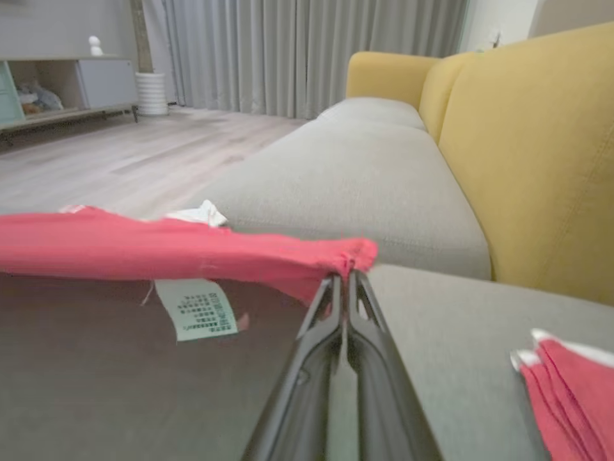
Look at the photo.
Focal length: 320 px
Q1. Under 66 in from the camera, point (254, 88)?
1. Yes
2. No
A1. 2

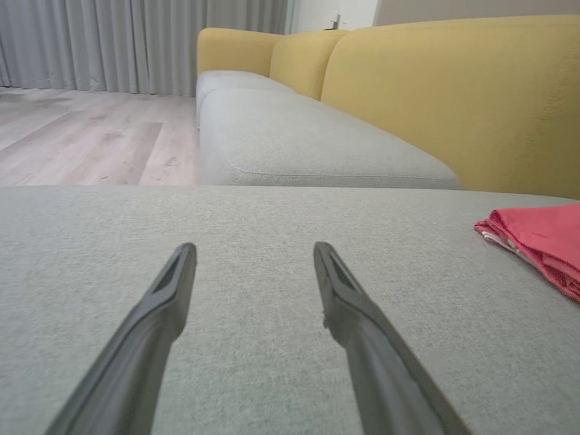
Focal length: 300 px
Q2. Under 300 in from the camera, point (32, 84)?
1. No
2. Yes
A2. 2

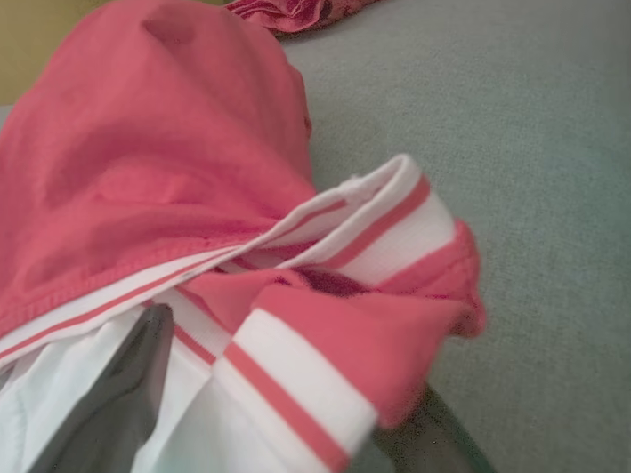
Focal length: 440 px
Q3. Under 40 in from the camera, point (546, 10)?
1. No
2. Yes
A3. 2

